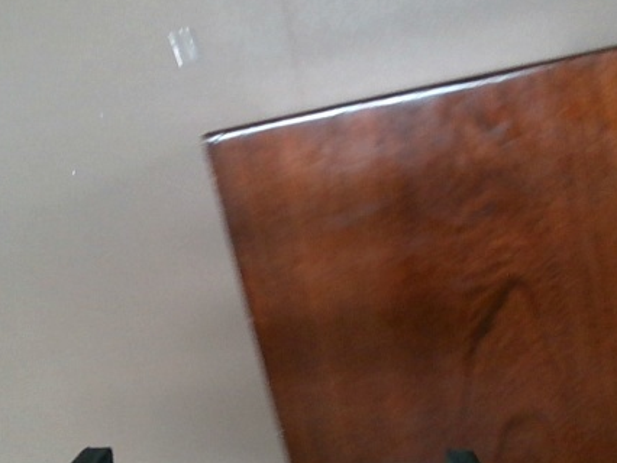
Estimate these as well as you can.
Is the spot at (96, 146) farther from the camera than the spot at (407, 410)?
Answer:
yes
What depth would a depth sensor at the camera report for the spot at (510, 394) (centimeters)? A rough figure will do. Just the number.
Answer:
33
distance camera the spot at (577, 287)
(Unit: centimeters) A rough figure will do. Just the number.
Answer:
31
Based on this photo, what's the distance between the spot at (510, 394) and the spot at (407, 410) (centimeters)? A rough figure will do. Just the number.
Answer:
6
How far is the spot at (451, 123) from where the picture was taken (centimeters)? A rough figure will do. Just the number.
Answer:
30
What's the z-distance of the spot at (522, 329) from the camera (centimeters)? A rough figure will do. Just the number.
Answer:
32
